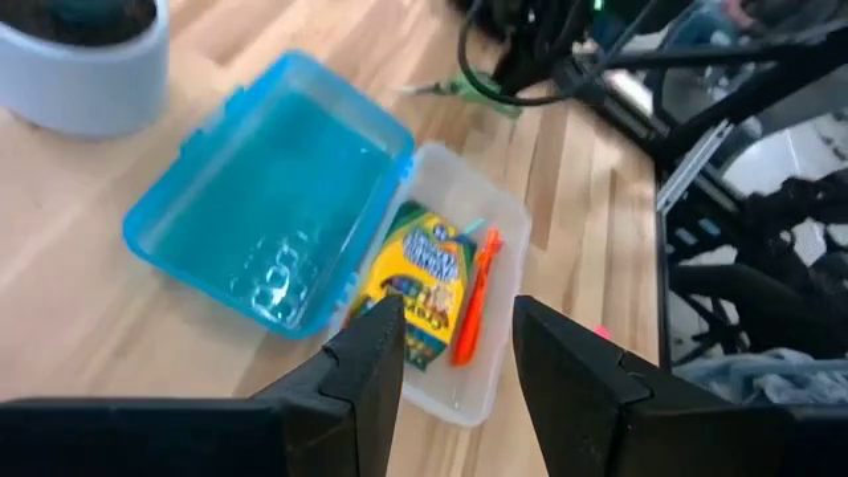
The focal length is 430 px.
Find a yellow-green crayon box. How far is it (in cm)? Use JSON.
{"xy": [422, 263], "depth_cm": 32.5}
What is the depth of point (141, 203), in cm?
25.4
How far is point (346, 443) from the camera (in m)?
0.05
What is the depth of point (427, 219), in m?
0.35
